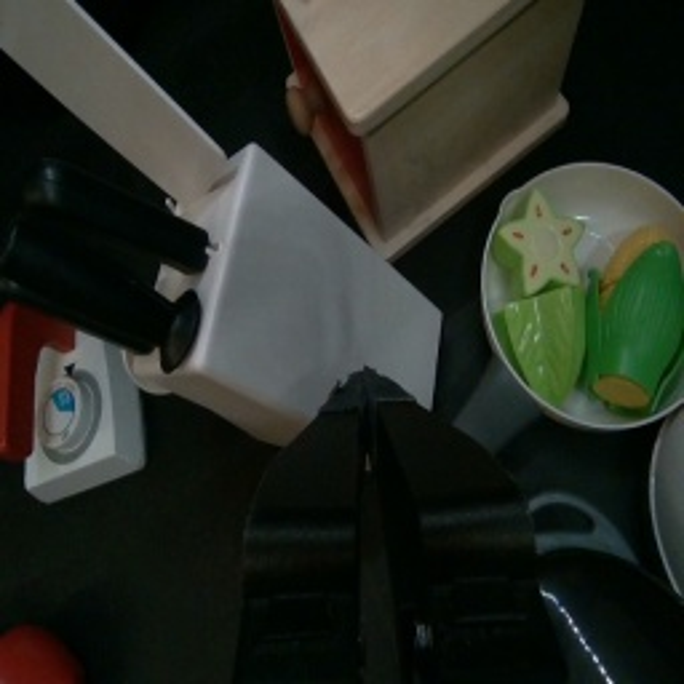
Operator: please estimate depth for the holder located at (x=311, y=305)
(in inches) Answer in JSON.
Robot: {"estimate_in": 6.9}
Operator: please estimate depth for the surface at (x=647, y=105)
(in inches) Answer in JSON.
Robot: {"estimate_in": 11.1}
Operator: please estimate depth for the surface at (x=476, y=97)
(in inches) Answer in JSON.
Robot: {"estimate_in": 9.0}
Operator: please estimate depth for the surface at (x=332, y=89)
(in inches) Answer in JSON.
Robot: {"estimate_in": 7.7}
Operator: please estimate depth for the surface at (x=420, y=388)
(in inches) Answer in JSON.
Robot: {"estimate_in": 9.0}
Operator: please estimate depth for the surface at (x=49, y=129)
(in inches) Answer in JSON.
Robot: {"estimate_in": 16.1}
